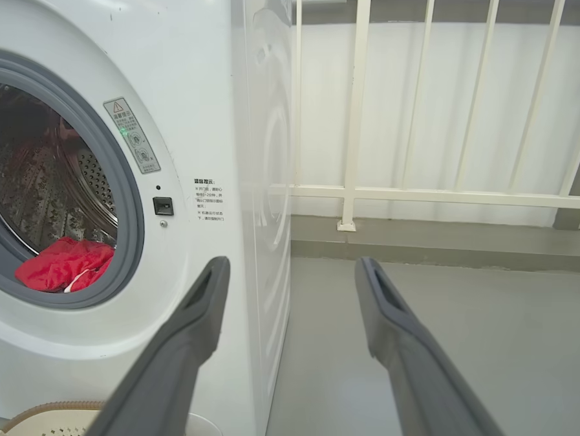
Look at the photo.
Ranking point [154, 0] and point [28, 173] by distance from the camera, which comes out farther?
point [28, 173]
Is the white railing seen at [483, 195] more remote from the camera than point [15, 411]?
yes
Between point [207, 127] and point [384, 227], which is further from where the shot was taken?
point [384, 227]
